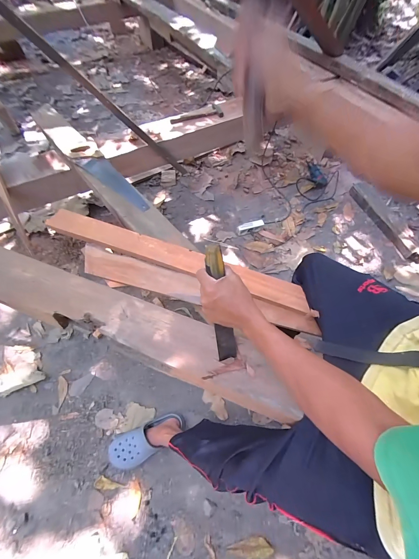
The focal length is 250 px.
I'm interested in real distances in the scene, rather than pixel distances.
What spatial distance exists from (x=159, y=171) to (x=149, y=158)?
1.490 ft

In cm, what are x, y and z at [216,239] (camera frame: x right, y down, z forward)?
(4.2, -23.0, 143.4)

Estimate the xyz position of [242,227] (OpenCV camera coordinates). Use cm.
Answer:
(18.8, -29.5, 140.3)

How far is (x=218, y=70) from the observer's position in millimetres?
1455

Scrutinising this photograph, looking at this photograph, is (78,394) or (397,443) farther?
(78,394)

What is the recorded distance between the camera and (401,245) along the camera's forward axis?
4.577 ft

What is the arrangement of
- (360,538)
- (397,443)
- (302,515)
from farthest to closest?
1. (302,515)
2. (360,538)
3. (397,443)

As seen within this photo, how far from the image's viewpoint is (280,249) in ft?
4.569

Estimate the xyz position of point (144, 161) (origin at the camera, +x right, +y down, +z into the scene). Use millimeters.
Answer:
(-330, -597, 1253)

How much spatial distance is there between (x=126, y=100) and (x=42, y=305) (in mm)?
2404

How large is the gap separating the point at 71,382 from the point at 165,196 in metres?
1.168

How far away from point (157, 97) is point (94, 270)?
7.627ft

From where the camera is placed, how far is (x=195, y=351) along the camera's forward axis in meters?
0.509

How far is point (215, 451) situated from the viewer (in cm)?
62.8

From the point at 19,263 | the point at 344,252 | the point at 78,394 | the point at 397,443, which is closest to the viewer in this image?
the point at 397,443

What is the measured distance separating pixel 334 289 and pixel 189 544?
91.1cm

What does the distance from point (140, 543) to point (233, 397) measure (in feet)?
2.341

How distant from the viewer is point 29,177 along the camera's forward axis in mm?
1090

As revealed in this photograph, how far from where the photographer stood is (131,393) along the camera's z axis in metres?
1.003

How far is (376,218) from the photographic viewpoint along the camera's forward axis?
1.450 meters

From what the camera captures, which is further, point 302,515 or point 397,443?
point 302,515

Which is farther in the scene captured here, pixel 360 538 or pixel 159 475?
pixel 159 475

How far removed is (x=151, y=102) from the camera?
2.272 metres
